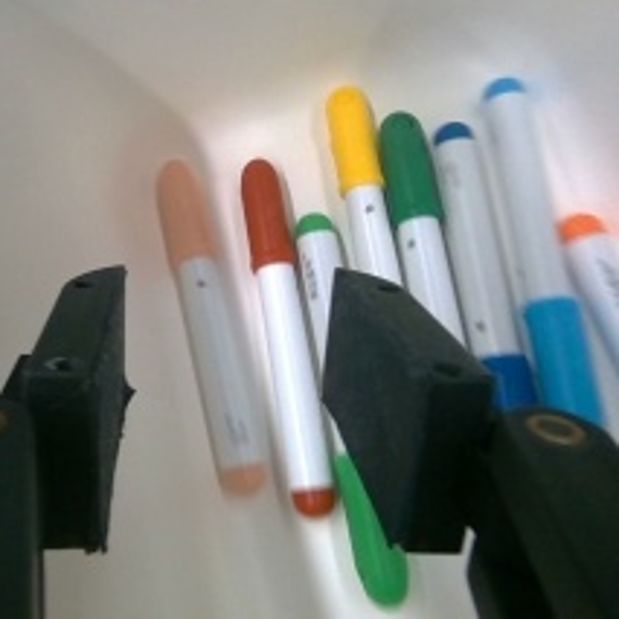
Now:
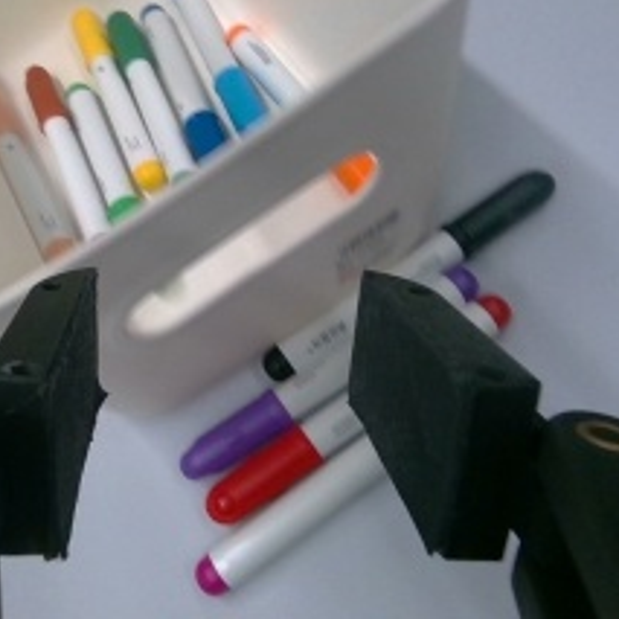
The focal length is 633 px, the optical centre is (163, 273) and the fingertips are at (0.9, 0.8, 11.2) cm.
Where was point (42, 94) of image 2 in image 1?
[263, 211]
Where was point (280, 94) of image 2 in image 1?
out of view
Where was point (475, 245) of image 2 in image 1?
out of view
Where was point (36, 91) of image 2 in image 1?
[255, 202]
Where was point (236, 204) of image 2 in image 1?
out of view
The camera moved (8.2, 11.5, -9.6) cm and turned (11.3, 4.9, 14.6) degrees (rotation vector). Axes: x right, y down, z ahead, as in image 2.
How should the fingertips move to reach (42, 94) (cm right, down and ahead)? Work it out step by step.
Same point in image 1: (263, 211)
Lens distortion: small
With the camera's turn undone = (263, 211) rotated by (-11.3, -4.9, -14.6) degrees = (205, 319)
Disparity in y = 319 − 94 = 225 px
Pixels from centre = 319 − 273 = 46 px
Depth = (focal length × move down − pixels from centre × move ahead) ÷ disparity = (633 × 11.5 − 46 × (-9.6)) ÷ 225 = (7279.5 − (-441.6)) ÷ 225 = 7721.1 ÷ 225 = 34.3 cm
Right of the camera = (x − centre x) × depth ÷ focal length = (42 − 163) × 34.3 ÷ 633 = -6.6 cm
Down from the camera = (y − centre y) × depth ÷ focal length = (94 − 273) × 34.3 ÷ 633 = -9.7 cm
From the fingertips = (right, down, depth) − fingertips = (-6.6, -9.7, 34.3) − (0.9, 0.8, 11.2) = (-7.5, -10.5, 23.1) cm
Between the fingers? no
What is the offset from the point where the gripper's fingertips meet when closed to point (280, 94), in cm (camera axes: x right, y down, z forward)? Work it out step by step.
Same point in image 1: out of view, so can't triangulate
Depth by eye ≈ 29.4 cm
Right of the camera = (x − centre x) × depth ÷ focal length = (280 − 163) × 29.4 ÷ 633 = 5.4 cm
Down from the camera = (y − centre y) × depth ÷ focal length = (94 − 273) × 29.4 ÷ 633 = -8.3 cm
From the fingertips = (right, down, depth) − fingertips = (5.4, -8.3, 29.4) − (0.9, 0.8, 11.2) = (4.5, -9.1, 18.2) cm
Between the fingers? no
